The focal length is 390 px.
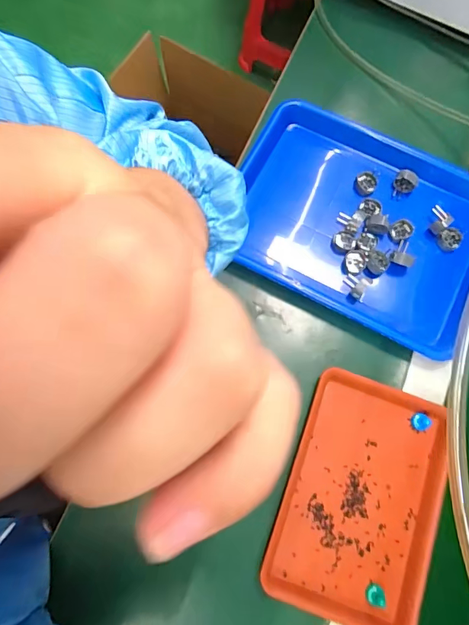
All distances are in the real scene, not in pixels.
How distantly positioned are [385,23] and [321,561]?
773 mm

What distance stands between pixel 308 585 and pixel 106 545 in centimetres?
23.9

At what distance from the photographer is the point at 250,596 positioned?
1.360 feet

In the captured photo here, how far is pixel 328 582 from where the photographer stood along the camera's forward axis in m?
0.397

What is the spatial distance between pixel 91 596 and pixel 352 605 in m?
0.281

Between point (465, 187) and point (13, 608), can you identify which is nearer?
point (13, 608)

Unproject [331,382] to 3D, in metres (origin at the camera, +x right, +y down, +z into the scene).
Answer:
(0.112, 0.080, 0.445)

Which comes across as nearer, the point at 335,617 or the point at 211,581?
the point at 335,617

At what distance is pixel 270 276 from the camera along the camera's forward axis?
0.466 metres

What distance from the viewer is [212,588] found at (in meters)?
0.427

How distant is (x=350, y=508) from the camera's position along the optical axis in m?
0.416

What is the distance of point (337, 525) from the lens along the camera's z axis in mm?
412

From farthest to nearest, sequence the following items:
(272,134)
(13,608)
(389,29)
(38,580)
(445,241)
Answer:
1. (389,29)
2. (272,134)
3. (445,241)
4. (38,580)
5. (13,608)

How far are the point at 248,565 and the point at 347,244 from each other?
396 mm

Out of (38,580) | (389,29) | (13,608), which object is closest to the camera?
(13,608)

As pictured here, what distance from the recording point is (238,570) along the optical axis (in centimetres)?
43.3

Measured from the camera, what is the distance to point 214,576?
43.5 centimetres

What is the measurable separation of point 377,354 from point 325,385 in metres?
0.082

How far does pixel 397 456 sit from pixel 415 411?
0.055 meters

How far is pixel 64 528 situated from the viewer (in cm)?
46.5

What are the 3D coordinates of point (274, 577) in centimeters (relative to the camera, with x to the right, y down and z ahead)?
(4.1, 27.0, 39.3)

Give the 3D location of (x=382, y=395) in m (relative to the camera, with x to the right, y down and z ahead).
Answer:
(0.167, 0.094, 0.435)
